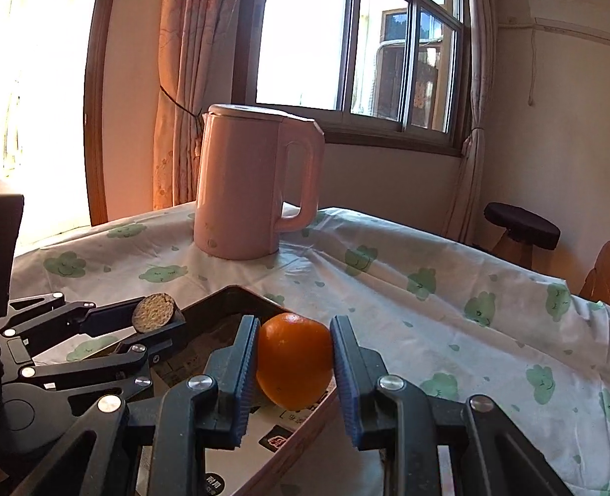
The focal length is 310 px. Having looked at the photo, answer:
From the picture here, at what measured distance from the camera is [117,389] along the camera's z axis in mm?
102

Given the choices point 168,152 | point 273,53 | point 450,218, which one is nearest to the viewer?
point 168,152

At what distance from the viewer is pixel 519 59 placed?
64.21 inches

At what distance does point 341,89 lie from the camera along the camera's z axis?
1.373 m

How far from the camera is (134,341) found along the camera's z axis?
13.9 centimetres

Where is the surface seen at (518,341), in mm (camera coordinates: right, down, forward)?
(274, 119, 307)

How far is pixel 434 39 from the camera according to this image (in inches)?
63.73

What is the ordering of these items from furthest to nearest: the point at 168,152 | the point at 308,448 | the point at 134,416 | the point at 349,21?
the point at 349,21 > the point at 168,152 > the point at 308,448 > the point at 134,416

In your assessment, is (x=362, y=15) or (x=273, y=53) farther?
(x=362, y=15)

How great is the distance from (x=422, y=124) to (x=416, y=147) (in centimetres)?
27.3

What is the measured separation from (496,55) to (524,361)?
8.562 ft

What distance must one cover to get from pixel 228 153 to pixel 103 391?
0.347 m

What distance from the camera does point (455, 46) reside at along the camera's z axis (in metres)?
1.701

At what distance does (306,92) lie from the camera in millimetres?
1309

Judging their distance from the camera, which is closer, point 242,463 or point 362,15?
point 242,463

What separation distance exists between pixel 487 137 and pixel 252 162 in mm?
2402

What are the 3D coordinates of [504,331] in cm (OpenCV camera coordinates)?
(25.9, 10.8, 32.3)

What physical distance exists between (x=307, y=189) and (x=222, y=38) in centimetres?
79.0

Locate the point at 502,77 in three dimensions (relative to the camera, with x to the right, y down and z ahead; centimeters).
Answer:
(161.4, -136.4, 179.2)

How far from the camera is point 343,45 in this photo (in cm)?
128.3

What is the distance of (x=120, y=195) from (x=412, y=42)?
5.859 feet

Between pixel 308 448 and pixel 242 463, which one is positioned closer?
pixel 242 463

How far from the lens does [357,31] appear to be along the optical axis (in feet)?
4.096
